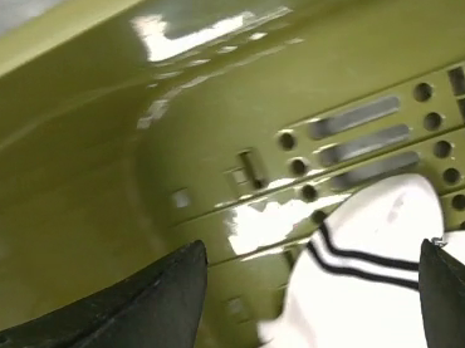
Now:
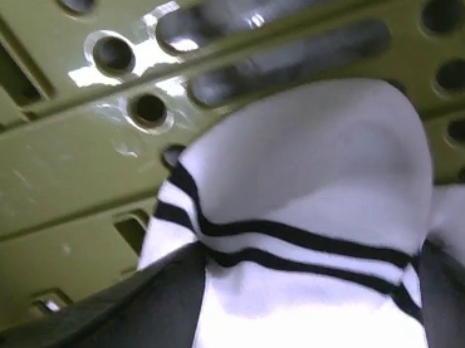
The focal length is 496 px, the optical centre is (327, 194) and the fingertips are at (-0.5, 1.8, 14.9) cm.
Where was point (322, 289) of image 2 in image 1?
[388, 291]
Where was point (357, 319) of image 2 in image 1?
[408, 314]
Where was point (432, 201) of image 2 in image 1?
[444, 238]
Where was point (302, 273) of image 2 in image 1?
[378, 281]
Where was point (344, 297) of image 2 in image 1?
[399, 295]
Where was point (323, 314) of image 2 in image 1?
[388, 308]
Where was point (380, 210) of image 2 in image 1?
[417, 243]
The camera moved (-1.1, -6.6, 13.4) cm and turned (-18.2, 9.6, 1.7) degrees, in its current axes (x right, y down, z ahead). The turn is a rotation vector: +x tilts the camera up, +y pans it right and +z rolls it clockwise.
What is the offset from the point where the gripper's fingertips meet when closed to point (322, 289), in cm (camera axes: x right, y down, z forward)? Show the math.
In image 1: (388, 291)
Lens distortion: small
Corrected for the turn = (388, 291) rotated by (18.2, -9.6, -1.7) degrees = (304, 131)
Shift in y = 131 − 289 = -158 px
Pixels from centre = 131 − 194 = -63 px
Depth = (focal length × move down − pixels from centre × move ahead) ÷ shift = (496 × (-6.6) − (-63) × 13.4) ÷ (-158) = (-3273.6 − (-844.2)) ÷ (-158) = -2429.4 ÷ (-158) = 15.4 cm
Right of the camera = (x − centre x) × depth ÷ focal length = (322 − 327) × 15.4 ÷ 496 = -0.2 cm
Down from the camera = (y − centre y) × depth ÷ focal length = (289 − 194) × 15.4 ÷ 496 = 2.9 cm
From the fingertips = (right, down, depth) − fingertips = (-0.2, 2.9, 15.4) − (-0.5, 1.8, 14.9) = (0.3, 1.1, 0.5) cm
If I closed now, would that point be between the fingertips? maybe
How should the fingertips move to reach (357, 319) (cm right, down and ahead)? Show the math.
In image 1: (408, 314)
Lens distortion: small
Corrected for the turn = (408, 314) rotated by (18.2, -9.6, -1.7) degrees = (324, 152)
Shift in y = 152 − 319 = -167 px
Pixels from centre = 152 − 194 = -42 px
Depth = (focal length × move down − pixels from centre × move ahead) ÷ shift = (496 × (-6.6) − (-42) × 13.4) ÷ (-167) = (-3273.6 − (-562.8)) ÷ (-167) = -2710.8 ÷ (-167) = 16.2 cm
Right of the camera = (x − centre x) × depth ÷ focal length = (357 − 327) × 16.2 ÷ 496 = 1.0 cm
Down from the camera = (y − centre y) × depth ÷ focal length = (319 − 194) × 16.2 ÷ 496 = 4.1 cm
From the fingertips = (right, down, depth) − fingertips = (1.0, 4.1, 16.2) − (-0.5, 1.8, 14.9) = (1.5, 2.3, 1.3) cm
If I closed now, would that point be between the fingertips? no
